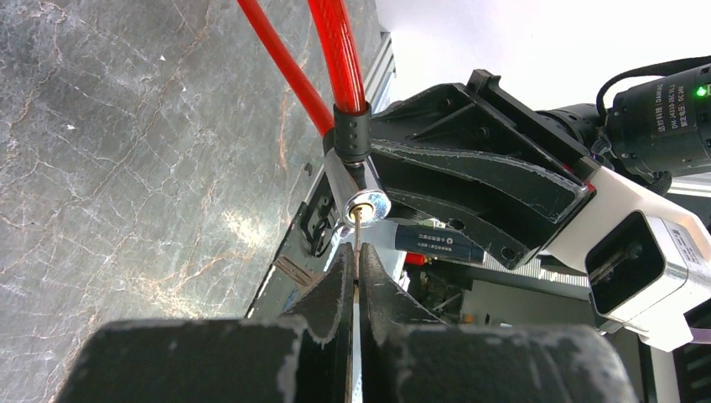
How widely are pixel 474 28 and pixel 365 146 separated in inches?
21.14

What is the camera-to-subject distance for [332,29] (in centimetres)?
13.2

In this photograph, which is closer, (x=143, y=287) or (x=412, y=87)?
(x=143, y=287)

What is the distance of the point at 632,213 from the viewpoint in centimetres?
17.5

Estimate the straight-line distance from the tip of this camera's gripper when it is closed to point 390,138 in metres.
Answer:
0.068

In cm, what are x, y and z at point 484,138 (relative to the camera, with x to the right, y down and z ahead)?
(6.9, -3.6, 20.3)

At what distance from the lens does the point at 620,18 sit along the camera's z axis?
52.2cm

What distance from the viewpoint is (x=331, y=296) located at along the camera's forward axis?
0.089 metres

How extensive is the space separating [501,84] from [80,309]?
679mm

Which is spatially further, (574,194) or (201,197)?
(201,197)

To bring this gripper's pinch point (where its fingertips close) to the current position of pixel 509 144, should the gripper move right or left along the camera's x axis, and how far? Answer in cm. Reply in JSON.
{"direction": "right", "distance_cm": 8.2}

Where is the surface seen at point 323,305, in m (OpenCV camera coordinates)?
(-0.009, 0.024, 0.084)

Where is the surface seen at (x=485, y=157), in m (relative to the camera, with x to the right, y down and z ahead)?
(0.062, -0.023, 0.181)

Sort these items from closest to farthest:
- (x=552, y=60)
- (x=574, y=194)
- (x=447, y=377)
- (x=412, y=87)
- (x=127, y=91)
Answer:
(x=447, y=377) → (x=574, y=194) → (x=127, y=91) → (x=552, y=60) → (x=412, y=87)

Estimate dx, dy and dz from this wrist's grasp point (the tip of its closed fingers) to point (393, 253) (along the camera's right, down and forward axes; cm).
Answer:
(8.0, 10.5, 72.4)

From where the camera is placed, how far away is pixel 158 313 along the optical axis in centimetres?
25.2

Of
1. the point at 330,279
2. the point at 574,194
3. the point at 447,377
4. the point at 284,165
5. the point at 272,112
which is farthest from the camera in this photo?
the point at 284,165

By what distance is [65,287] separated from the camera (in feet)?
0.630

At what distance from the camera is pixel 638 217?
0.560 ft

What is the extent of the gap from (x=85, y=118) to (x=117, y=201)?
0.049 metres

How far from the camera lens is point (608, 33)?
542mm

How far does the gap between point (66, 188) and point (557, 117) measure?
11.19 inches

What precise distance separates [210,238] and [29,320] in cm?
12.3

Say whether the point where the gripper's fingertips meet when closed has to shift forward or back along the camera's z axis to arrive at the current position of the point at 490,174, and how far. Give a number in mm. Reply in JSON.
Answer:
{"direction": "forward", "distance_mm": 35}

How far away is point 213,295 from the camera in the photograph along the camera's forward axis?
0.990ft

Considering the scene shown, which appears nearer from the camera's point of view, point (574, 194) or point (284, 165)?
point (574, 194)

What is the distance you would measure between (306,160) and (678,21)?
557mm
